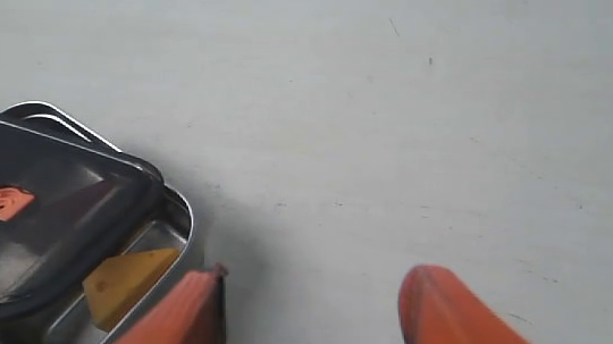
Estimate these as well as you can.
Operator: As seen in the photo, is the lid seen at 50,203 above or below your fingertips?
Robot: above
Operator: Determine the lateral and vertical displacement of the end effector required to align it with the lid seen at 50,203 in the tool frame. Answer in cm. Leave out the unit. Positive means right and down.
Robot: (-18.0, 8.8)
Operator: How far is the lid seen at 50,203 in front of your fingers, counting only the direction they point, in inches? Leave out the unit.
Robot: 9.6
